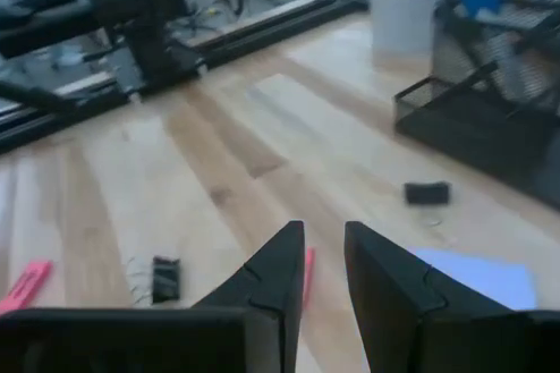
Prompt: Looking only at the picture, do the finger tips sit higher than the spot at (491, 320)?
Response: yes

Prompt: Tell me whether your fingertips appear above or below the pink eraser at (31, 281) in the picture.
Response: above

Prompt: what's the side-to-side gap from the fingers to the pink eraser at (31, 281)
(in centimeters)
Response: left 21.7 centimeters

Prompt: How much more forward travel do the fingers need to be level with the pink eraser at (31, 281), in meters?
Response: about 0.146 meters

